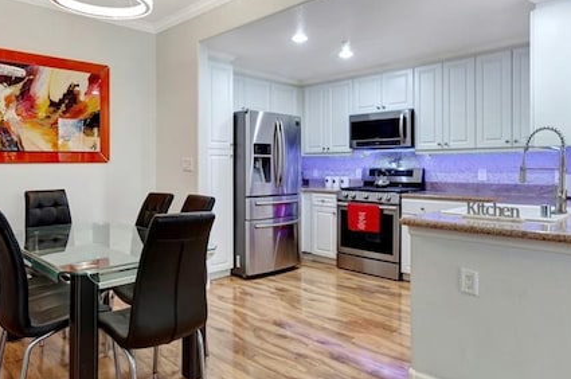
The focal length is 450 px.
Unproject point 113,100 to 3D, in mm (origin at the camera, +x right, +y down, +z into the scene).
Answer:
(-1614, -833, 4100)

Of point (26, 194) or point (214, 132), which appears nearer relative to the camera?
point (26, 194)

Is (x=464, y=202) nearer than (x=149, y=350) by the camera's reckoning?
No

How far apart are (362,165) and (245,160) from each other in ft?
6.04

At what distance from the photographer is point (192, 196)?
296 cm

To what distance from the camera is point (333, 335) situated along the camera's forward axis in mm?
3107

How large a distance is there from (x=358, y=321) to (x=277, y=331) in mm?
657

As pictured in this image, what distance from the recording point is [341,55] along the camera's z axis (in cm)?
477

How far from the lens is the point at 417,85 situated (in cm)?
514

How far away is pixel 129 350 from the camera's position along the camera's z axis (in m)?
1.82

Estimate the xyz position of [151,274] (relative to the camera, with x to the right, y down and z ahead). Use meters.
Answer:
(-0.55, 0.35, 1.75)

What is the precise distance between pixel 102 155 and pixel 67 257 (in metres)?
2.11

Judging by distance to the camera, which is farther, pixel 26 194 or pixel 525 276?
pixel 26 194

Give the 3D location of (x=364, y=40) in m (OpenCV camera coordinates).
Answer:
(0.73, -1.39, 4.40)

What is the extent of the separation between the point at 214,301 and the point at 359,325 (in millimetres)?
1273

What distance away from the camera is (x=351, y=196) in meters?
5.18

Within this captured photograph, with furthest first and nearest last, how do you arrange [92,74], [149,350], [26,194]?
[92,74] > [26,194] > [149,350]

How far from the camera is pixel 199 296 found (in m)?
1.99

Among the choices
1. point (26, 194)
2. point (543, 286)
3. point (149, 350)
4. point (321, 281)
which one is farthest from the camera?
point (321, 281)

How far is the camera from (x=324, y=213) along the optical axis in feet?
18.2

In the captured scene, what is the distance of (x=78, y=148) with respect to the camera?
150 inches

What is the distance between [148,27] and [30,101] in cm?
139

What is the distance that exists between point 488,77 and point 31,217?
14.3ft
